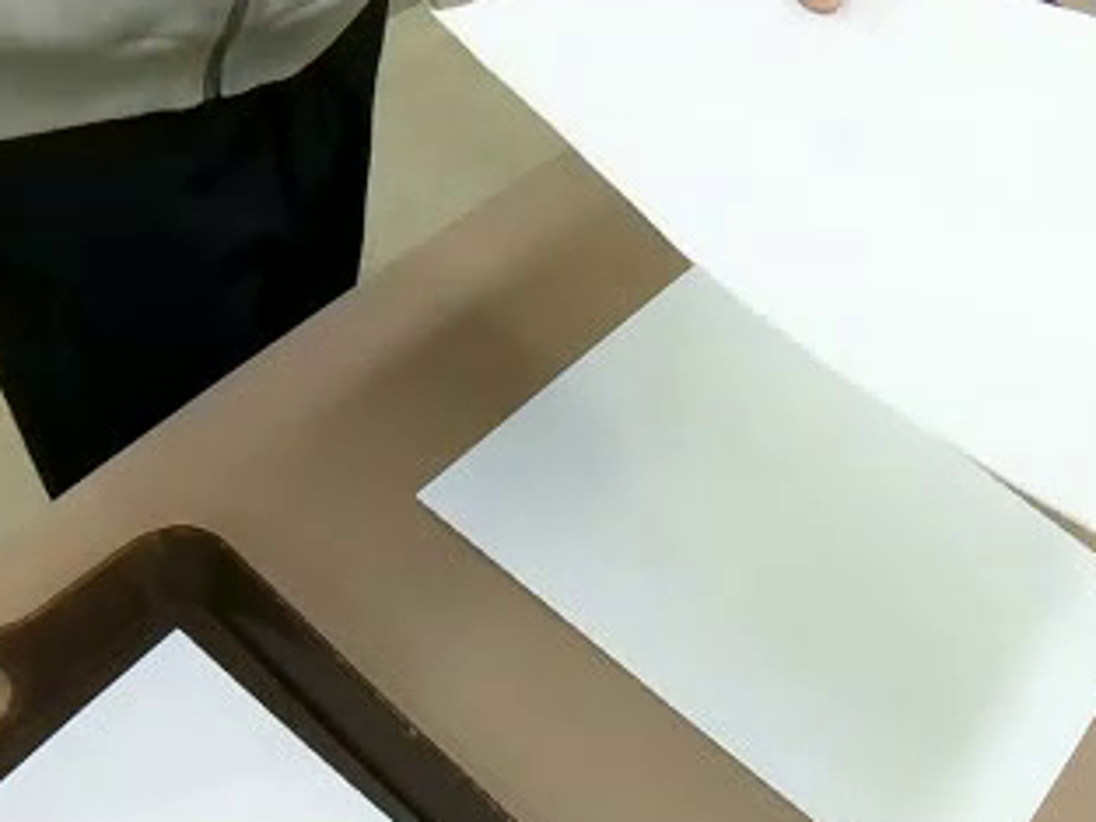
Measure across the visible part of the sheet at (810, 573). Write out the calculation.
True size: about 29.3 cm
Endpoints: (561, 376), (1058, 769)
Apparent size = sqrt((1058 - 561)^2 + (769 - 376)^2) = 634 px
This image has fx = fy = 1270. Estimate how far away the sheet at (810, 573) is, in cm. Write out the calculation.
Distance from the camera = focal length * true size / apparent size = 1270 * 29.3 / 634 = 58.7 cm
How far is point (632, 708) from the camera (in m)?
0.514
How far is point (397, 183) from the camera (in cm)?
192.7
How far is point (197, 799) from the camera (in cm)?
45.9
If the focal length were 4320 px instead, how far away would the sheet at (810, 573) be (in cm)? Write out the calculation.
Distance from the camera = focal length * true size / apparent size = 4320 * 29.3 / 634 = 199.6 cm
